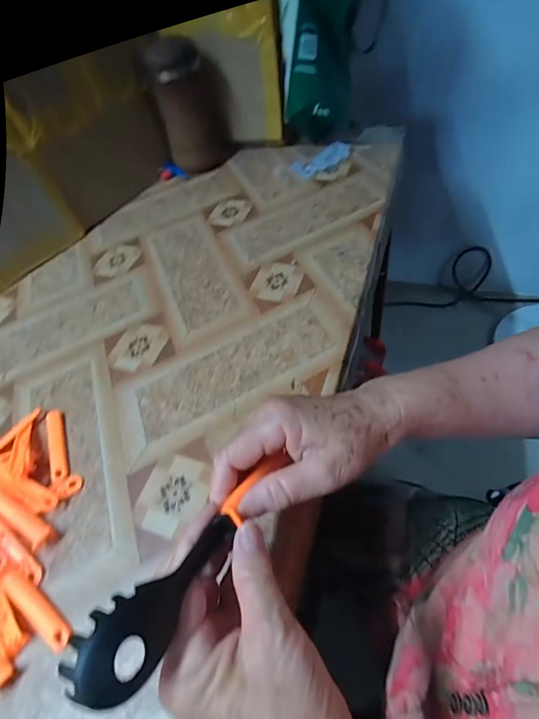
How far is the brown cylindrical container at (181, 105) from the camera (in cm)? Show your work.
Edges: (168, 36), (208, 170)
Physical span ≈ 22.4 cm
Apparent span = √((208 − 168)² + (170 − 36)²) = 140 px
Focal length ≈ 390 px
Depth = focal length × physical span ÷ apparent span = 390 × 22.4 ÷ 140 = 62.4 cm
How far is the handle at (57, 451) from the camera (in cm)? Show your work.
Edges: (53, 409), (60, 480)
Physical span ≈ 6.5 cm
Apparent span = √((60 − 53)² + (480 − 409)²) = 71 px
Depth = focal length × physical span ÷ apparent span = 390 × 6.5 ÷ 71 = 35.7 cm
